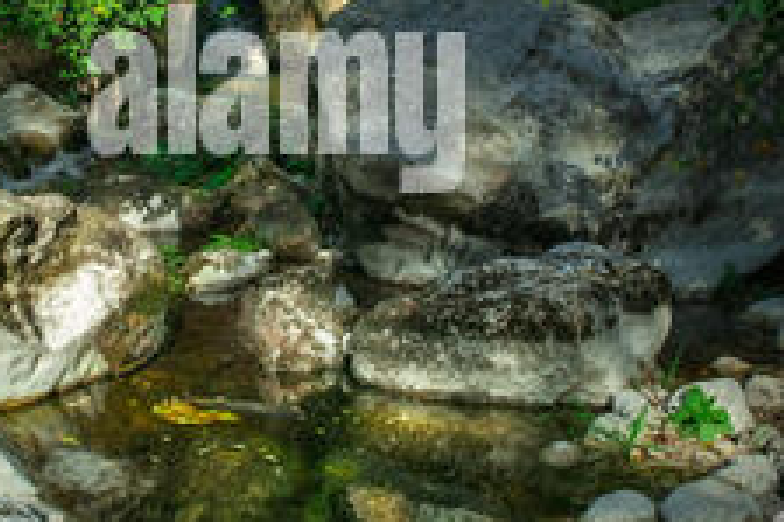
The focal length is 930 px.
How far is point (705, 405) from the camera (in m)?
4.32
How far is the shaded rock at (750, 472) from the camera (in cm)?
376.0
